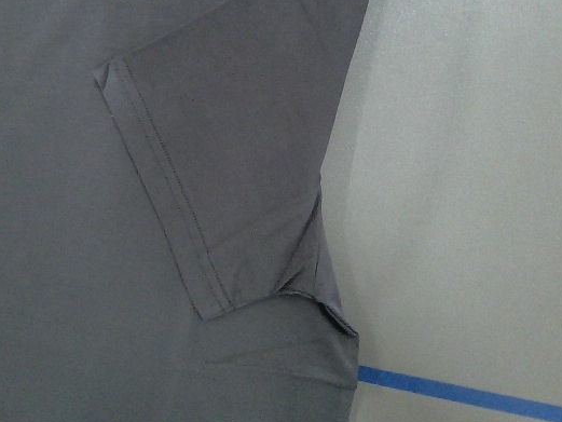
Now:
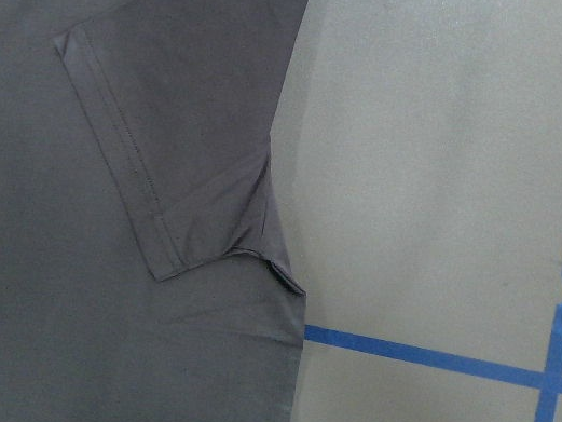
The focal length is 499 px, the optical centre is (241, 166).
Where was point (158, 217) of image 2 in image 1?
[203, 255]
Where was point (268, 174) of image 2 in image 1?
[319, 212]
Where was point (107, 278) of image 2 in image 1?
[151, 317]
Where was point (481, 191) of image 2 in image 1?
[540, 231]
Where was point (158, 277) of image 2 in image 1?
[204, 317]
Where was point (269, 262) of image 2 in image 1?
[321, 304]
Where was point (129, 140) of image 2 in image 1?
[173, 176]
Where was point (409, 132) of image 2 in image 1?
[465, 170]
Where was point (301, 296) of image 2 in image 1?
[354, 337]
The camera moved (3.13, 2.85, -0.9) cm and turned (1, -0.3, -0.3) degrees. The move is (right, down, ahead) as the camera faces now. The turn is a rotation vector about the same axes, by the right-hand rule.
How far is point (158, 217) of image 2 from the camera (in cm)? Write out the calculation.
Match in image 1: (203, 255)
Lens distortion: small
Corrected for the turn = (203, 255) rotated by (-1, 0.3, 0.3) degrees = (205, 264)
Shift in x = 205 − 158 = 47 px
Pixels from centre = 205 − 241 = -36 px
Depth = (focal length × move right − pixels from centre × move ahead) ÷ shift = (499 × 3.13 − (-36) × (-0.9)) ÷ 47 = (1561.87 − 32.4) ÷ 47 = 1529.47 ÷ 47 = 32.5 cm
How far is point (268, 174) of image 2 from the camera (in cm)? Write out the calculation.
Match in image 1: (319, 212)
Lens distortion: small
Corrected for the turn = (319, 212) rotated by (-1, 0.3, 0.3) degrees = (322, 221)
Shift in x = 322 − 268 = 54 px
Pixels from centre = 322 − 241 = 81 px
Depth = (focal length × move right − pixels from centre × move ahead) ÷ shift = (499 × 3.13 − 81 × (-0.9)) ÷ 54 = (1561.87 − (-72.9)) ÷ 54 = 1634.77 ÷ 54 = 30.3 cm
